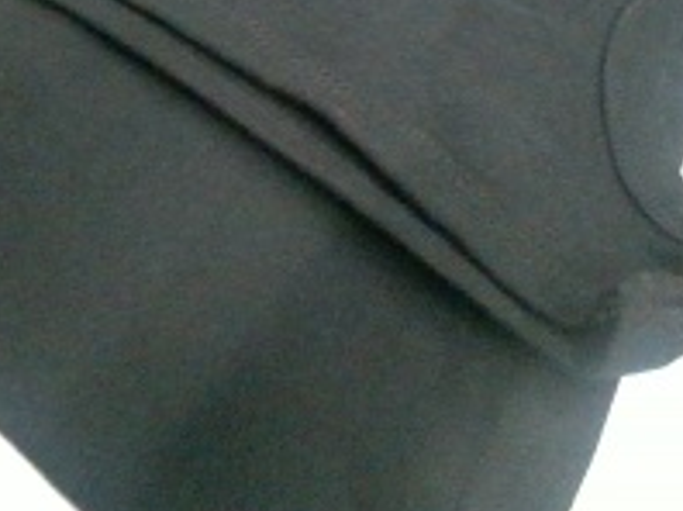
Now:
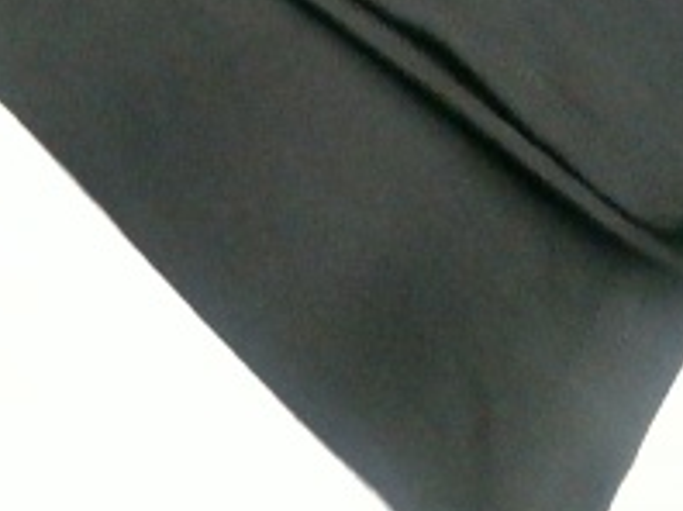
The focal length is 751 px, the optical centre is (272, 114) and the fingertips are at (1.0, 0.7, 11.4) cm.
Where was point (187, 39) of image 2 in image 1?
[29, 134]
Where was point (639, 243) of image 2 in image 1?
[541, 341]
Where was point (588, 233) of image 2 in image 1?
[486, 324]
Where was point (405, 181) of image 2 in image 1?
[275, 269]
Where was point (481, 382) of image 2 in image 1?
[366, 501]
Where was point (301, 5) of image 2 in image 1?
[162, 77]
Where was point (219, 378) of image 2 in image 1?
out of view
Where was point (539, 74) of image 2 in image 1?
[430, 134]
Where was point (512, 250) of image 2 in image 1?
[401, 348]
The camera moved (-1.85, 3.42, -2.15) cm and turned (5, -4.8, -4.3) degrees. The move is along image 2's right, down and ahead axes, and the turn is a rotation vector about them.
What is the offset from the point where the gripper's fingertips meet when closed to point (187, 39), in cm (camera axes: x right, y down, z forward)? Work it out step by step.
Match in image 1: (29, 134)
Lens distortion: small
With the camera's turn undone = (29, 134) rotated by (-5, 4.8, 4.3) degrees = (93, 183)
Disparity in y = 183 - 39 = 144 px
Pixels from centre = 183 - 114 = 69 px
Depth = (focal length · move down - pixels from centre · move ahead) / disparity = (751 · 3.42 - 69 · (-2.15)) / 144 = (2568.42 - (-148.35)) / 144 = 2716.77 / 144 = 18.9 cm
Right of the camera = (x - centre x) · depth / focal length = (187 - 272) · 18.9 / 751 = -2.1 cm
Down from the camera = (y - centre y) · depth / focal length = (39 - 114) · 18.9 / 751 = -1.9 cm
From the fingertips = (right, down, depth) - fingertips = (-2.1, -1.9, 18.9) - (1.0, 0.7, 11.4) = (-3.1, -2.6, 7.5) cm
Would closing now pinch that exact spot? no
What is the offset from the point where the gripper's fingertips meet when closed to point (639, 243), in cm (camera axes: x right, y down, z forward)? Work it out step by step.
Match in image 1: (541, 341)
Lens distortion: small
With the camera's turn undone = (541, 341) rotated by (-5, 4.8, 4.3) degrees = (603, 448)
Disparity in y = 448 - 243 = 205 px
Pixels from centre = 448 - 114 = 334 px
Depth = (focal length · move down - pixels from centre · move ahead) / disparity = (751 · 3.42 - 334 · (-2.15)) / 205 = (2568.42 - (-718.1)) / 205 = 3286.52 / 205 = 16.0 cm
Right of the camera = (x - centre x) · depth / focal length = (639 - 272) · 16.0 / 751 = 7.8 cm
Down from the camera = (y - centre y) · depth / focal length = (243 - 114) · 16.0 / 751 = 2.7 cm
From the fingertips = (right, down, depth) - fingertips = (7.8, 2.7, 16.0) - (1.0, 0.7, 11.4) = (6.8, 2.0, 4.6) cm
Would closing now pinch that exact spot? no
